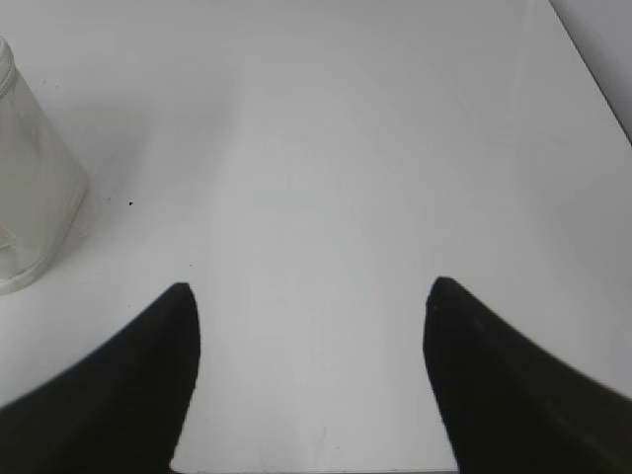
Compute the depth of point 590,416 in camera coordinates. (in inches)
2.6 in
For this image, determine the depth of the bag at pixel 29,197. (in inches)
13.6 in
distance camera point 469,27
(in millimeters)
542 mm
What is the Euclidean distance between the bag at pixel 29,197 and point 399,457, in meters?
0.304 m
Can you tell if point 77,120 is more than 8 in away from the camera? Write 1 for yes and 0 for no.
1
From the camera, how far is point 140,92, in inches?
19.4 in
